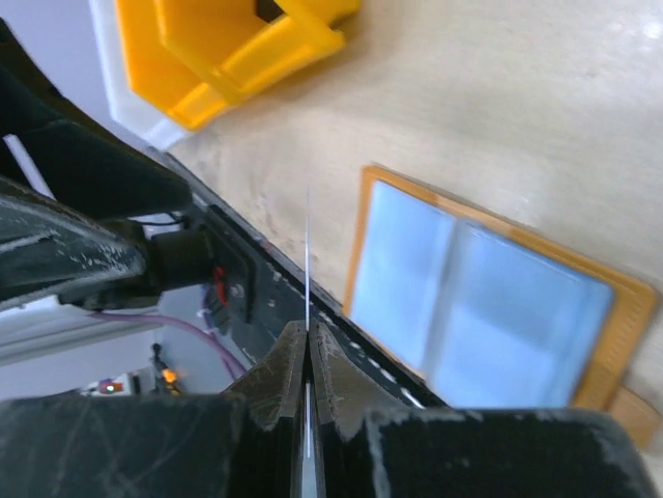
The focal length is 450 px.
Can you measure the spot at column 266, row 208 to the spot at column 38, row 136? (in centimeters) roughly 20.3 cm
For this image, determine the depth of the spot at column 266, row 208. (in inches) Looks like 15.4 in.
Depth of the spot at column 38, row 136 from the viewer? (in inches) Close to 8.0 in.
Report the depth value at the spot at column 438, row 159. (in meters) The depth is 0.225 m.
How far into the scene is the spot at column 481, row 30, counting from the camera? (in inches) Roughly 7.6 in from the viewpoint.
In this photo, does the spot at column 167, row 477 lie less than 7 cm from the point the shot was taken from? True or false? true
